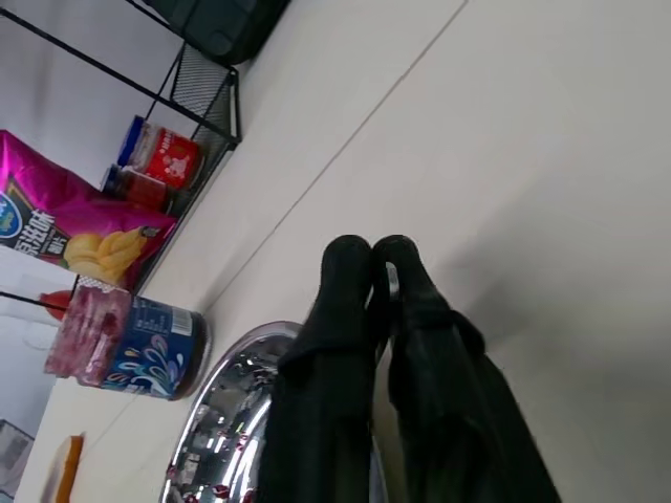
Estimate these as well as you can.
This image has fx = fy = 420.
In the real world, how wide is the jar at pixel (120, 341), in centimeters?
Approx. 5.7 cm
